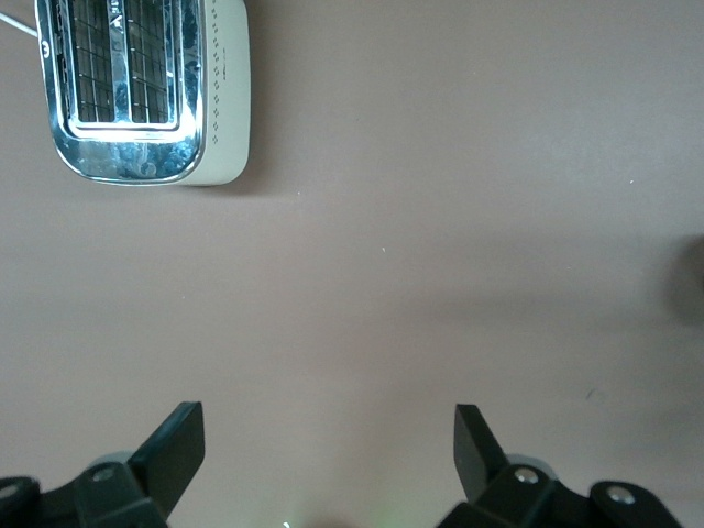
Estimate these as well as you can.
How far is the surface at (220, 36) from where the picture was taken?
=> 16.9in
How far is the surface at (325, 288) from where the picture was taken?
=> 24.0in
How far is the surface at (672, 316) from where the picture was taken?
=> 23.5in
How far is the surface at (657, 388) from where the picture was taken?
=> 24.4in
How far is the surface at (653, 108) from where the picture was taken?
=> 21.5in
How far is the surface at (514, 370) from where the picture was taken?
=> 24.5in
